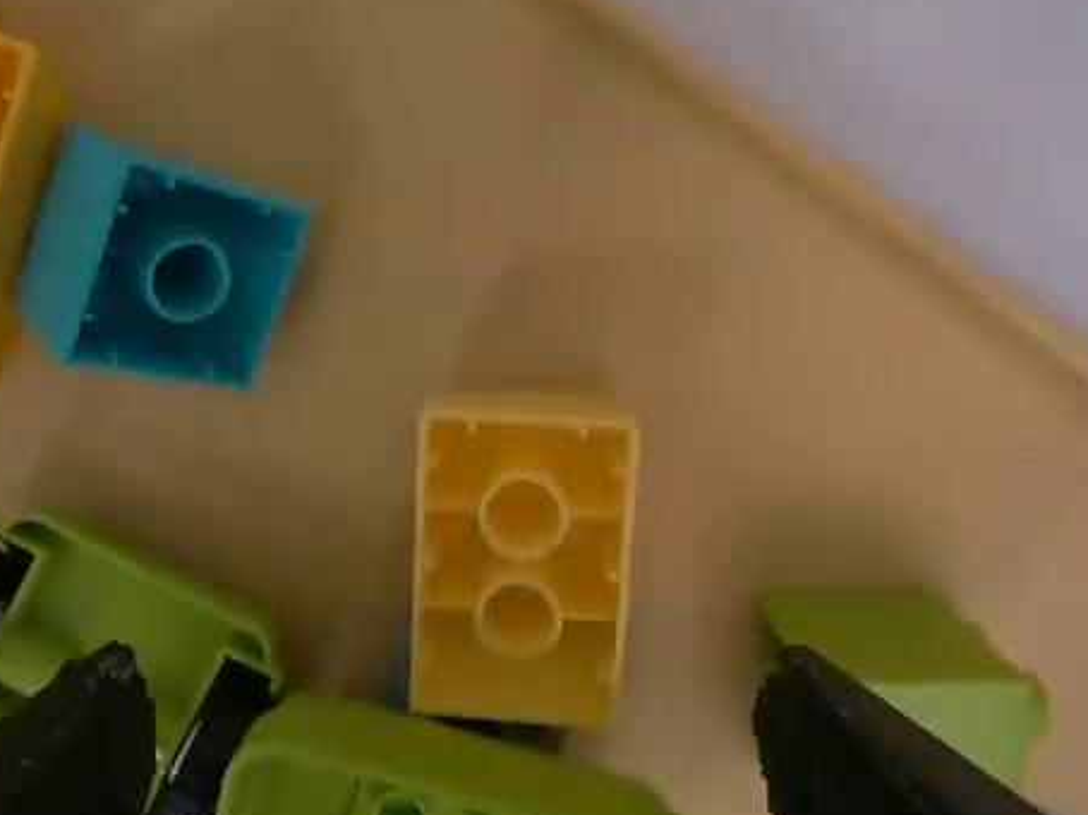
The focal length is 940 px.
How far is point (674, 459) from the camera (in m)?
0.160
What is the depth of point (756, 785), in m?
0.167
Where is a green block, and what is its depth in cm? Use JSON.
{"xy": [895, 638], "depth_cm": 14.2}
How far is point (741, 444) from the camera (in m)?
0.158
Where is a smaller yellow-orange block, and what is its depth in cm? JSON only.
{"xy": [528, 478], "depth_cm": 14.0}
